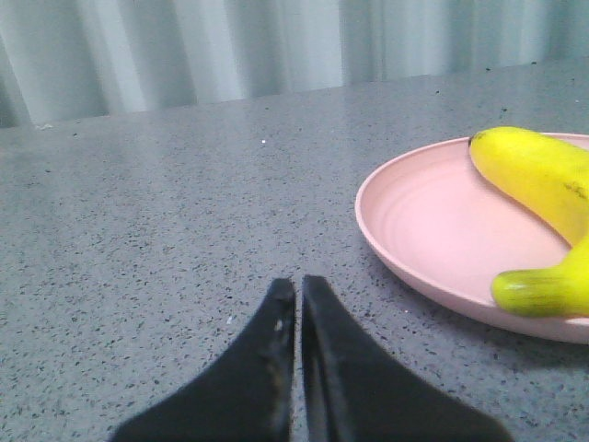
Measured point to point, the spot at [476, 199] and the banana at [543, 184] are 6.0cm apart.
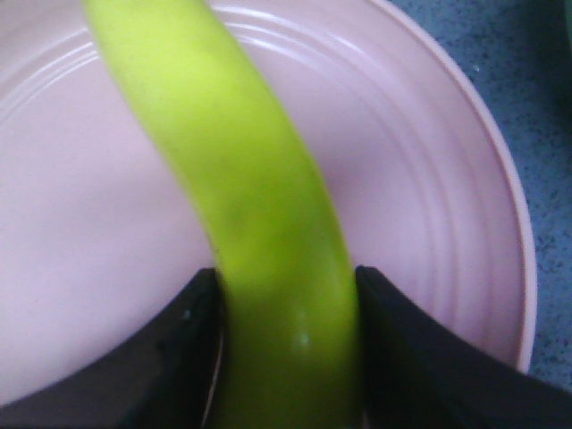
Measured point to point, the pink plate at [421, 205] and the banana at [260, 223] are 6.2cm apart.
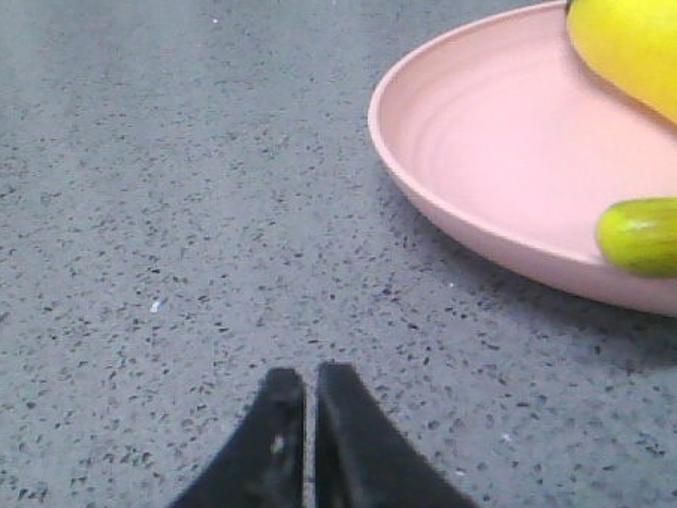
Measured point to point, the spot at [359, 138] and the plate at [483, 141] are 5.2cm apart.
